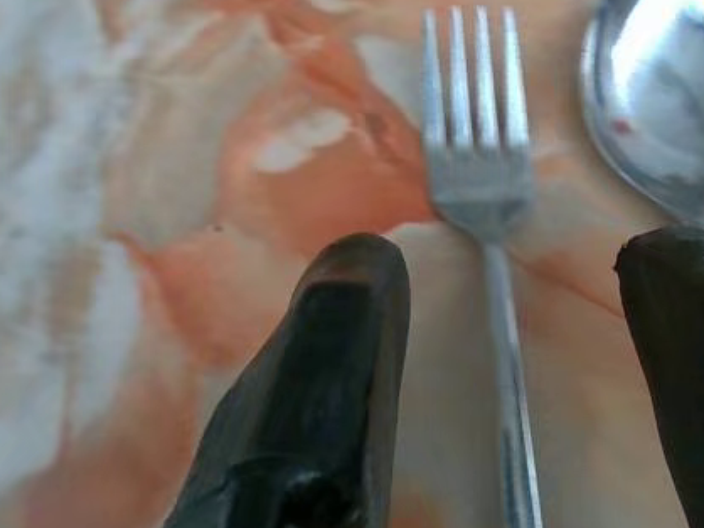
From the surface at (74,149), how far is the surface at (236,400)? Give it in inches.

4.7 inches

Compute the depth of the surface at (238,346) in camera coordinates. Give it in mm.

142 millimeters

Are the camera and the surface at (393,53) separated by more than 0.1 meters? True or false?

True

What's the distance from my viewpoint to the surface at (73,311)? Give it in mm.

149 millimeters

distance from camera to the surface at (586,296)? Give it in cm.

13.6 centimeters

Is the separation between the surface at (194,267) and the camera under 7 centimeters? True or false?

False

